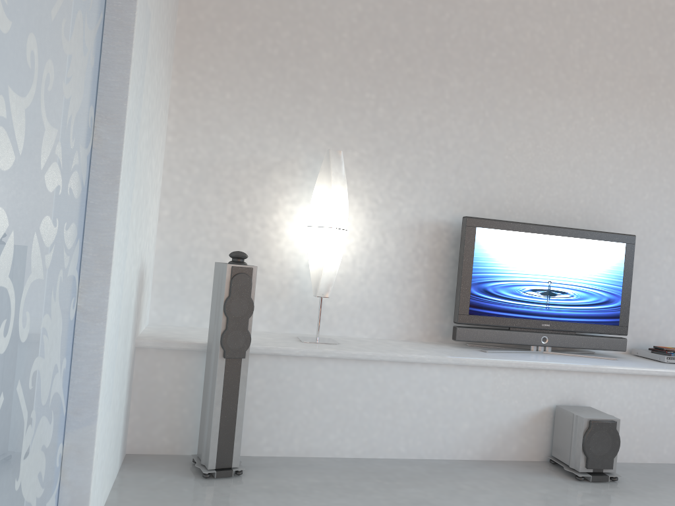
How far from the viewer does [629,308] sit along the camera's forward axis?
4.34 meters

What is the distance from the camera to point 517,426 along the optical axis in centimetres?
376

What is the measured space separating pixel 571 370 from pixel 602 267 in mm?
931

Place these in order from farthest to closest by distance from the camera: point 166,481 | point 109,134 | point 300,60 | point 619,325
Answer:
point 619,325
point 300,60
point 166,481
point 109,134

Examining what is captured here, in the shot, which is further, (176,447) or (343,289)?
(343,289)

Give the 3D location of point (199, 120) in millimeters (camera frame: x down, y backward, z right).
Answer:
(-885, -3913, -924)

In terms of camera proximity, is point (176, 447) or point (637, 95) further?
point (637, 95)

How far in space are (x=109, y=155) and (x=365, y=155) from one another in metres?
2.31

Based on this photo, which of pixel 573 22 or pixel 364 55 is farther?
pixel 573 22

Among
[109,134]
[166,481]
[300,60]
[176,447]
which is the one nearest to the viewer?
[109,134]

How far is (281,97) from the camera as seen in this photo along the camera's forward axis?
4.03 m

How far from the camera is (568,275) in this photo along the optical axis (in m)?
4.23

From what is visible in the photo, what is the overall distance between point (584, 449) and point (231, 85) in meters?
3.21

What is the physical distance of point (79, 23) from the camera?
1779mm

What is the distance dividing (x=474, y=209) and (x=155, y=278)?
2325 mm

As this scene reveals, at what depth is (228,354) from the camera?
3026 mm

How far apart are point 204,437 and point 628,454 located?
2.82m

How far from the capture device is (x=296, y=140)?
160 inches

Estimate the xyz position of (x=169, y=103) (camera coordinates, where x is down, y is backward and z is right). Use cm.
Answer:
(-99, -386, -111)

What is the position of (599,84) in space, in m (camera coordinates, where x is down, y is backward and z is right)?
(-1.31, -4.55, 2.04)

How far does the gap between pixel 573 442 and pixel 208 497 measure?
2192 millimetres

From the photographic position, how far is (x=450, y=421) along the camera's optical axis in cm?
366

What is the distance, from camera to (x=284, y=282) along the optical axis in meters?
4.04
